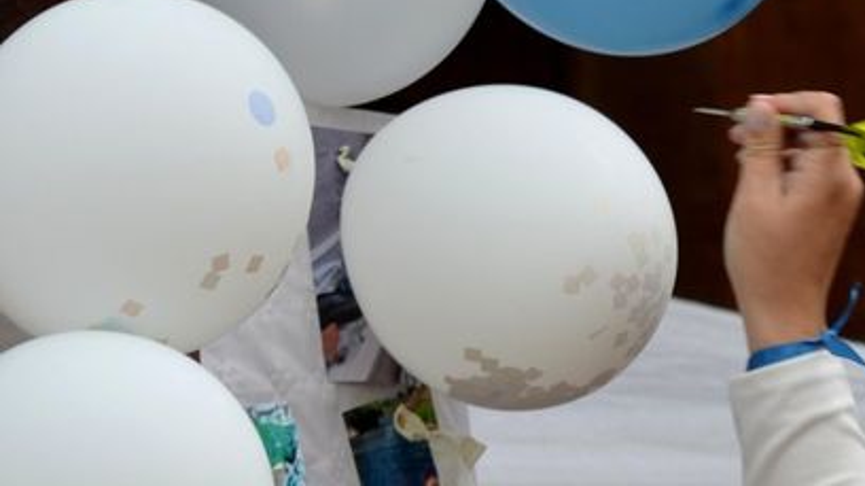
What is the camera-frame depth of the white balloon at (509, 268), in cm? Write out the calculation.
Edges: (340, 246), (678, 246)
Real size parallel to the image plane ≈ 24.6 cm
Apparent size = 678 - 340 = 338 px
Focal length ≈ 5150 px
Depth = focal length × real size / apparent size = 5150 × 24.6 / 338 = 374.8 cm
